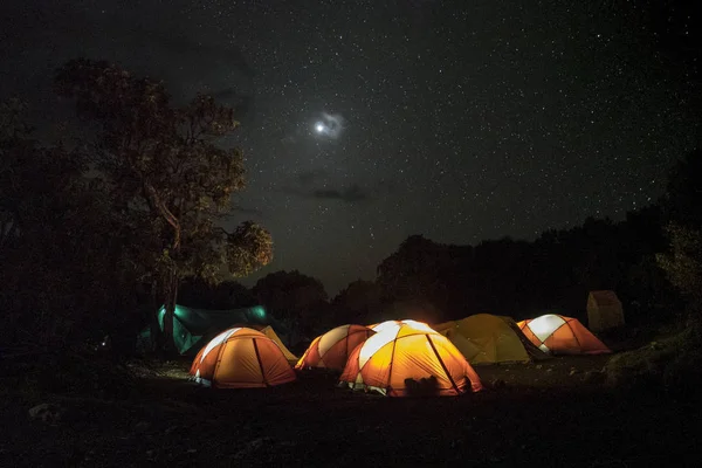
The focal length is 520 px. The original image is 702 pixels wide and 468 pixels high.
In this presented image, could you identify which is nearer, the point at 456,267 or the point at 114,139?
the point at 114,139

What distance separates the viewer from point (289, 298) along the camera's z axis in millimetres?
59062

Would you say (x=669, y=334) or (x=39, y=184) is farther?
(x=669, y=334)

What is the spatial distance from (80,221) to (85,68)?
13129 mm

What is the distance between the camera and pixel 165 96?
78.3ft

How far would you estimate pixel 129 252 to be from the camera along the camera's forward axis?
17516 millimetres

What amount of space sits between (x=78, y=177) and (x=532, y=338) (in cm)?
1798

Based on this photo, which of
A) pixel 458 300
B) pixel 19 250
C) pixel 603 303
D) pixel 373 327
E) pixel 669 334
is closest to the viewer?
pixel 19 250

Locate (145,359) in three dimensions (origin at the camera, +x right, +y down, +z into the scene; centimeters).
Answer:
(-848, 520, 2167)

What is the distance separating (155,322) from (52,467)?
2208 cm

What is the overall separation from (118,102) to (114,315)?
968 cm

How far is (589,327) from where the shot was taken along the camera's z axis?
113 ft

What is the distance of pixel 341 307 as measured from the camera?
5991 cm

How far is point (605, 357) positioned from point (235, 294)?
3910 cm

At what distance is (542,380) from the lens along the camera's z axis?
14.5 m

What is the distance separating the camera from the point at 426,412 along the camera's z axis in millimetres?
10164

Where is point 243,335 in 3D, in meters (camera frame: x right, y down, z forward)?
(-3.03, 2.87, 14.85)

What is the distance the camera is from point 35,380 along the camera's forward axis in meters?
10.6

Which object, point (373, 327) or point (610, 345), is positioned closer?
point (373, 327)

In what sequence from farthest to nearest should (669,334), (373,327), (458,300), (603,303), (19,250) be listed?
(458,300) → (603,303) → (669,334) → (373,327) → (19,250)

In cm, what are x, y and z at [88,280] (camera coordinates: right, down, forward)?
(-669, 118, 1336)

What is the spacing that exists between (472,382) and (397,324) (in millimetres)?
2377

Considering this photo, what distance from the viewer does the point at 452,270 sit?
48906 millimetres
